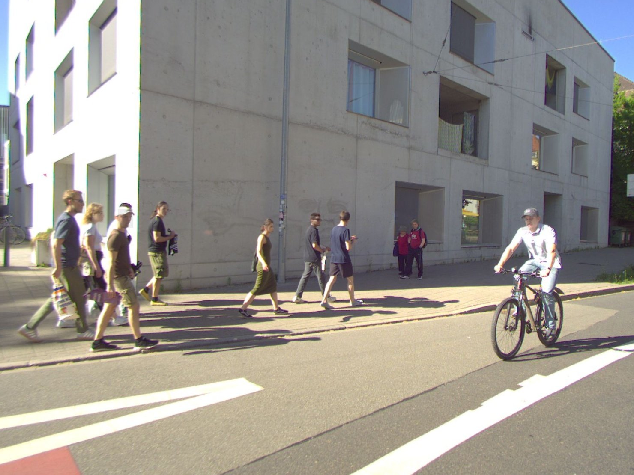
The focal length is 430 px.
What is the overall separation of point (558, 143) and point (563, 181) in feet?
6.21

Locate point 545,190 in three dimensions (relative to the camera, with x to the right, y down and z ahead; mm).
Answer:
(11292, -2240, 20302)

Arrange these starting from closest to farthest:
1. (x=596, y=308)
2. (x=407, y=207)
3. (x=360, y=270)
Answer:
1. (x=596, y=308)
2. (x=360, y=270)
3. (x=407, y=207)

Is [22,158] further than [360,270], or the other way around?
[22,158]

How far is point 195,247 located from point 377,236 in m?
5.64

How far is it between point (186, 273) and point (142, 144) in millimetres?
2606

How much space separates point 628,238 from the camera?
92.5 feet

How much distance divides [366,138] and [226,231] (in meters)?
5.09

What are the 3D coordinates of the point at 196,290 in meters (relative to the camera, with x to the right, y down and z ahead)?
(-2.46, 1.05, 8.90)

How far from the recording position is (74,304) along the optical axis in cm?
577

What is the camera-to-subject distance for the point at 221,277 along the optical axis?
9.50 metres

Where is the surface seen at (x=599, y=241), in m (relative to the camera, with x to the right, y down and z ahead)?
(17.68, 0.29, 25.72)

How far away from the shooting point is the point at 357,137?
11995 millimetres

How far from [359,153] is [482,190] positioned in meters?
6.93

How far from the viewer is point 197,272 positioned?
9143mm

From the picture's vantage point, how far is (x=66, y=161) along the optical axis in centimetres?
1503

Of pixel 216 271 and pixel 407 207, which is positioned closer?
pixel 216 271

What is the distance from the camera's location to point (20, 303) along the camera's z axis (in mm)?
7415

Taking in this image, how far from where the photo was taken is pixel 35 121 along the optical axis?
18403 millimetres

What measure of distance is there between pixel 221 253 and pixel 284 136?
2970 millimetres

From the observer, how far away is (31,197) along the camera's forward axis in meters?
20.9

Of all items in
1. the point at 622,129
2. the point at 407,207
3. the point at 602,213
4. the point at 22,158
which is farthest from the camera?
the point at 622,129

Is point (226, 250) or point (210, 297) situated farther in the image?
point (226, 250)
